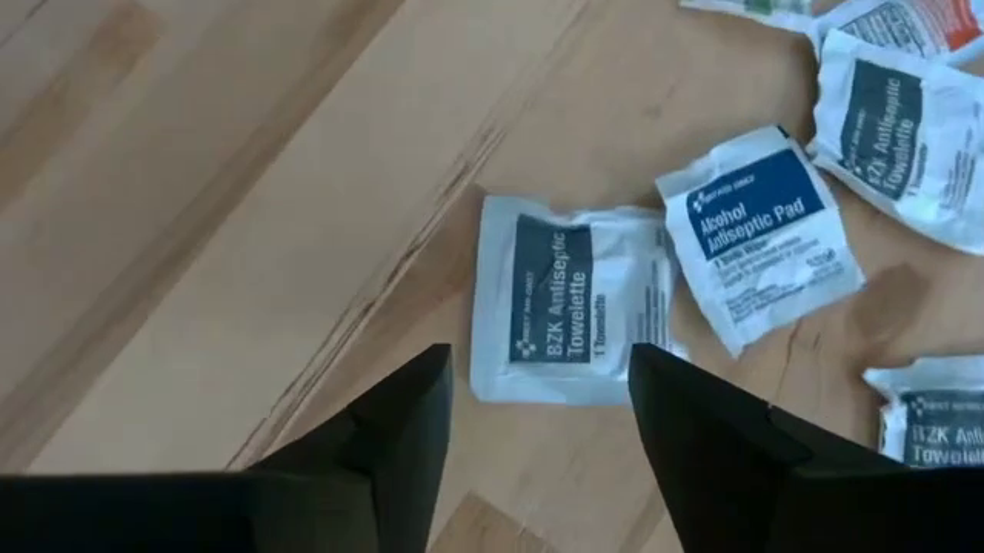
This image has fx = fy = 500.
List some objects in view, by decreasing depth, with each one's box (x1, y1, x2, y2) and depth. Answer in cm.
- white antiseptic towelette packet: [810, 31, 984, 255], 13.7 cm
- white antiseptic towelette packet: [864, 355, 984, 469], 12.8 cm
- white antiseptic towelette packet: [470, 197, 683, 406], 12.5 cm

